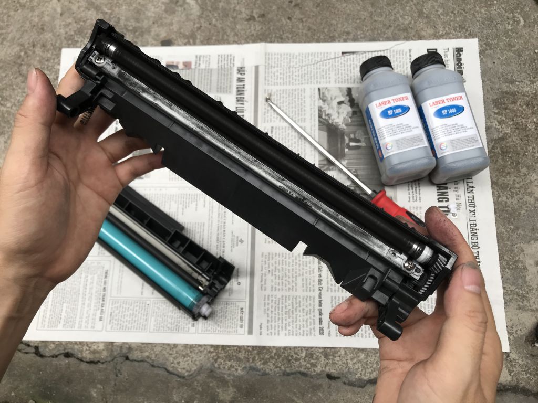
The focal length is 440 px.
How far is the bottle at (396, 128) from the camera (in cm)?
56.3
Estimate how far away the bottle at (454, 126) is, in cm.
56.0
